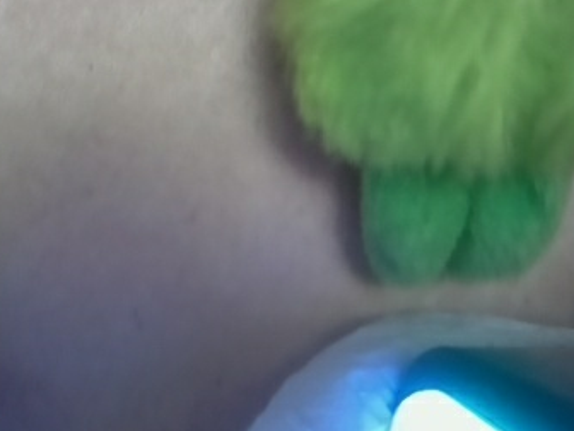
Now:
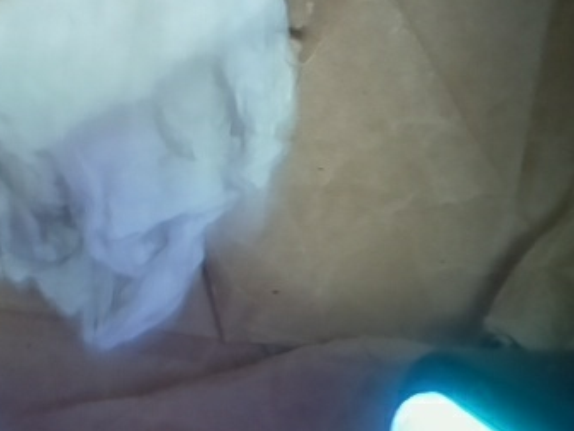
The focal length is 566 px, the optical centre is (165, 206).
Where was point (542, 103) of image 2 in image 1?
out of view
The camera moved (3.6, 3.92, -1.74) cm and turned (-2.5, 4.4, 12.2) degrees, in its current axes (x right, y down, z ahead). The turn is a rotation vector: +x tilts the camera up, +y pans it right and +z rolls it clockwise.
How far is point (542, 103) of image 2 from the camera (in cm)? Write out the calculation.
Match in image 1: out of view, so can't triangulate
Depth ≈ 10.6 cm
